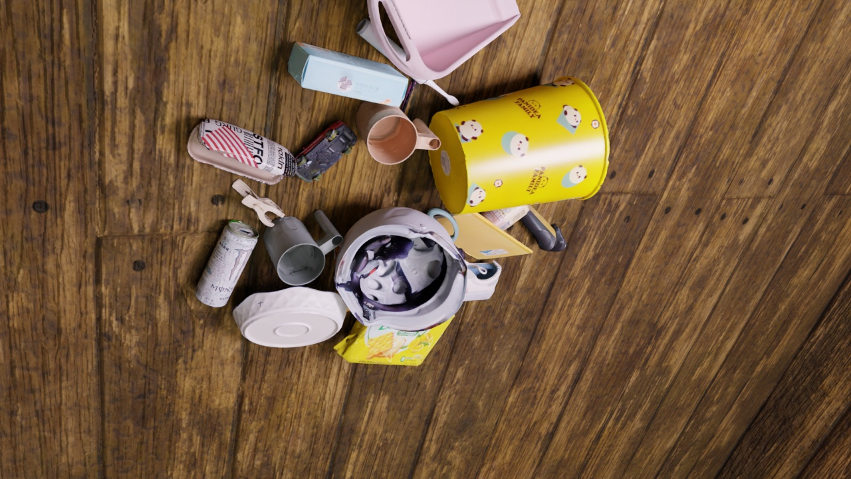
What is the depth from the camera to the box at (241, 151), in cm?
95.3
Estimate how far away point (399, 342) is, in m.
1.251
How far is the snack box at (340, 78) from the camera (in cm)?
95.2
